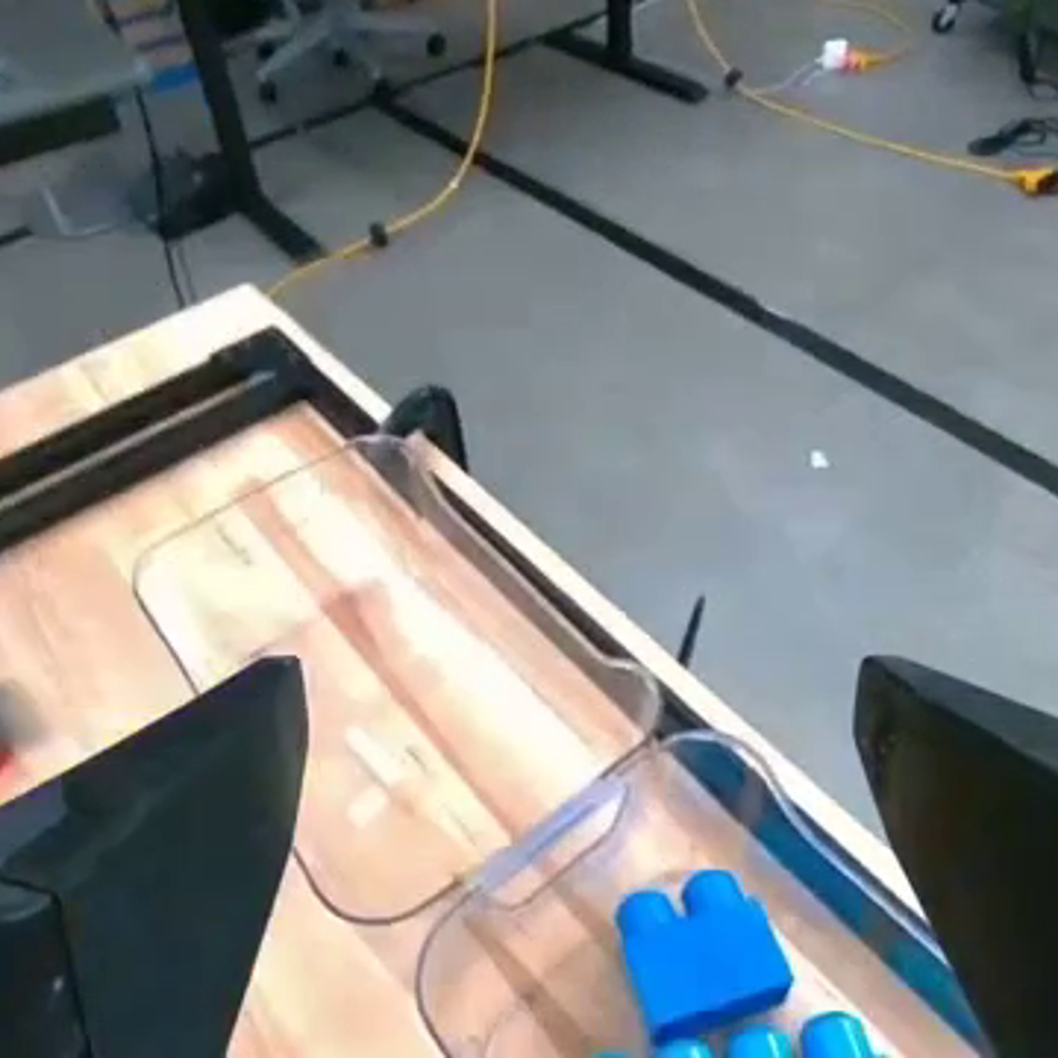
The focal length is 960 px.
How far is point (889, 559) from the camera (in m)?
1.755
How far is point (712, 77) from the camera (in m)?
3.234
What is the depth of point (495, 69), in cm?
340.5
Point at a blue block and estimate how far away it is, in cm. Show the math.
Location: (709, 974)
Edges: (631, 977), (769, 927)
Span in the image = sqrt((769 - 631)^2 + (977 - 927)^2) = 147 px
Physical span: about 6.3 cm
Distance = focal length * physical span / span in the image = 960 * 6.3 / 147 = 41.1 cm
